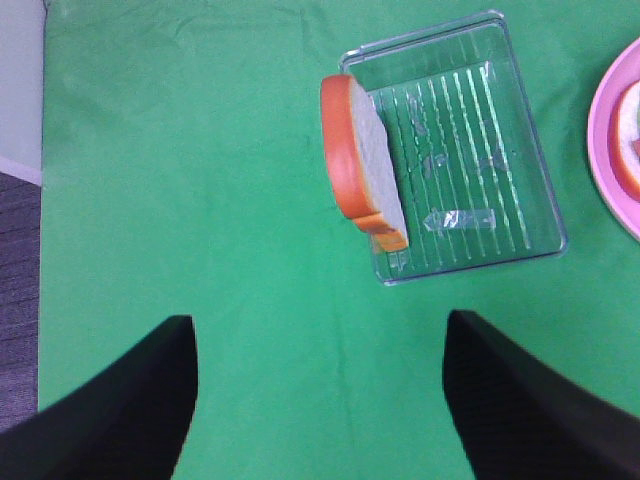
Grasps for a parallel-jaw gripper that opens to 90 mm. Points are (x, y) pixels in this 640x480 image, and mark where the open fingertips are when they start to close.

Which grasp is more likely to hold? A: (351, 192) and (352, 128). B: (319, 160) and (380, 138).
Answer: B

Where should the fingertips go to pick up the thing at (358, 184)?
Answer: [[317, 166], [386, 145]]

